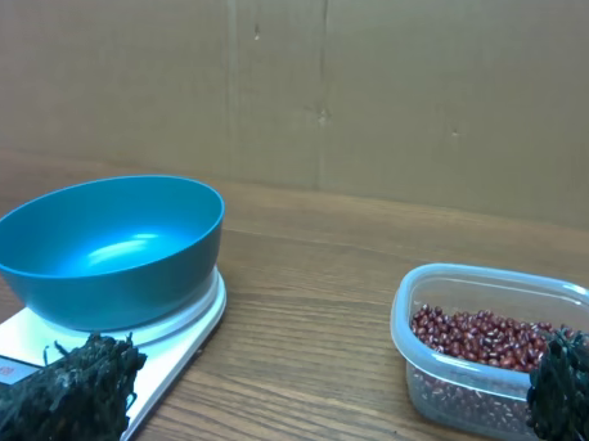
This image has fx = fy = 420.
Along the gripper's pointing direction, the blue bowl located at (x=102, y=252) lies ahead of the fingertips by 0.258m.
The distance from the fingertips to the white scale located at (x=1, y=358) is 0.324m.
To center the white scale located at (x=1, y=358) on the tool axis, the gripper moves 0.244m to the left and 0.150m down.
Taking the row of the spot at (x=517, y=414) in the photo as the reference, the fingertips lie above it.
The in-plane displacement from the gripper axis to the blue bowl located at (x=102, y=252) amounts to 0.221m to the left and 0.126m down.
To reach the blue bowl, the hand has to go left.
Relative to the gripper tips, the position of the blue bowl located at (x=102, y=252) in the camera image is higher.
